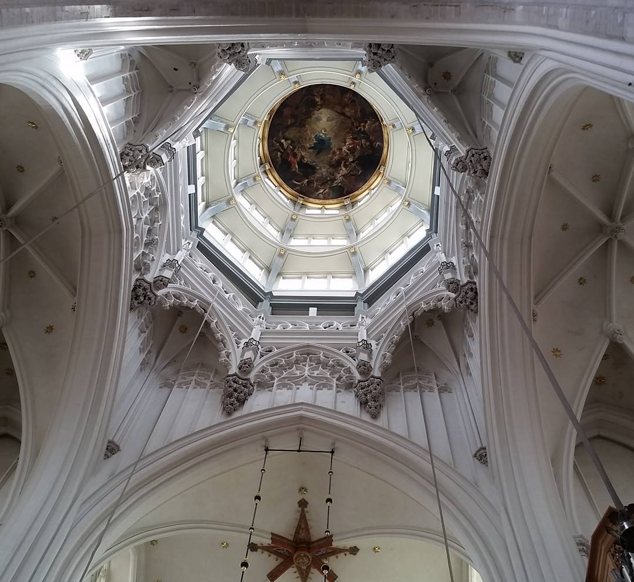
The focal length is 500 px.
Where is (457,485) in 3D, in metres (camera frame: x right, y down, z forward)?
(2.32, 3.22, 8.24)

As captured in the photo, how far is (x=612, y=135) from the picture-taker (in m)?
8.29

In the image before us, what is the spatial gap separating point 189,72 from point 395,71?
14.4ft

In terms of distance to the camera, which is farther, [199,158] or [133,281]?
[199,158]

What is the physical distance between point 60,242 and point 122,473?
4681 millimetres

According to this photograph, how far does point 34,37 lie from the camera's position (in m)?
5.38

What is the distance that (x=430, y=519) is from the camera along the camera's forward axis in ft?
29.7

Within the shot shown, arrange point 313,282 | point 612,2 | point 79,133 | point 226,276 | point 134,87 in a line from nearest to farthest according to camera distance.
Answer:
point 612,2, point 79,133, point 134,87, point 226,276, point 313,282

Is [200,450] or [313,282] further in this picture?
[313,282]

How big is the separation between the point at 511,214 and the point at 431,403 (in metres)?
4.27

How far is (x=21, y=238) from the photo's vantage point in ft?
32.1

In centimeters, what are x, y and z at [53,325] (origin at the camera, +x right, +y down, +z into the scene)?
(-541, 71, 1024)

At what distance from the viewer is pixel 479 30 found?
5.79 meters

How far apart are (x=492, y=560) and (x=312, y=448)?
3.88m

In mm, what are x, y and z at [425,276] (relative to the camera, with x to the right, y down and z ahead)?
(2688, -348, 12312)

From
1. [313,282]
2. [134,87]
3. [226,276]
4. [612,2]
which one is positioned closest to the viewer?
[612,2]

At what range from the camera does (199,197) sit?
15016 mm

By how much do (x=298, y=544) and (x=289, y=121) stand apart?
48.1 ft

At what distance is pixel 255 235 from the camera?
1764 cm

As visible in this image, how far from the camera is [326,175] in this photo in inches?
790

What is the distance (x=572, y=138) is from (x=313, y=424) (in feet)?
22.7

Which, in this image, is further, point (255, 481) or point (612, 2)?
point (255, 481)

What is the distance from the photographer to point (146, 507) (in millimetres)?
8734
